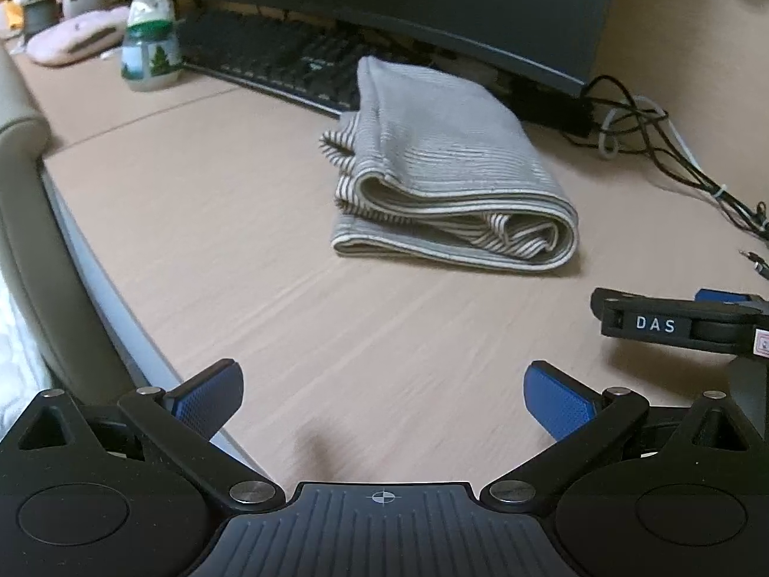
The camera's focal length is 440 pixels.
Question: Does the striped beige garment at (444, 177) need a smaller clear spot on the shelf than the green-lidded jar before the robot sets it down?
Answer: no

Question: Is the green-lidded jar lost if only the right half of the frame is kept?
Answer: yes

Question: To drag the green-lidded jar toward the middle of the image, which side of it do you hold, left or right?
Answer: right

